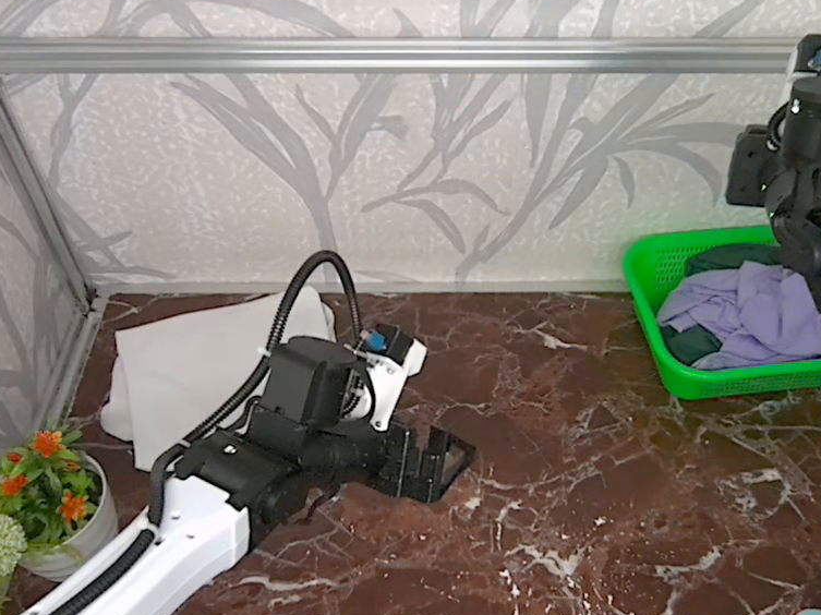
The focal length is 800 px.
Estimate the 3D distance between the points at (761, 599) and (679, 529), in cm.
11.8
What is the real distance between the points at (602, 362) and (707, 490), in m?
0.236
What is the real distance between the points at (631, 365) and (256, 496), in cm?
72.1
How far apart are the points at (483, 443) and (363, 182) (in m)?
0.406
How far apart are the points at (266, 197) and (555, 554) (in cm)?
64.0
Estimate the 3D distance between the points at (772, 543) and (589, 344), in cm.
36.9
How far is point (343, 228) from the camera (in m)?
1.205
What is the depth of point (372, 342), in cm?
71.0
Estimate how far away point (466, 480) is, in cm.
102.4
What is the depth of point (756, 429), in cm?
108.1
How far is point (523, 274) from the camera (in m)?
1.270
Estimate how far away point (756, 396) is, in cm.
110.7
